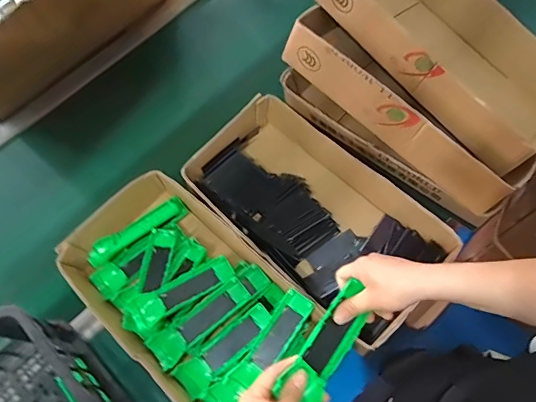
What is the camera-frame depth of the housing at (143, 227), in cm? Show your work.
Edges: (87, 260), (182, 202)
Physical span across the view ~ 18.8 cm
Span in pixels = sqrt((182 - 87)**2 + (260 - 202)**2) = 111 px
Focal length ~ 420 px
Distance from the camera = focal length * physical span / span in pixels = 420 * 18.8 / 111 = 71.1 cm
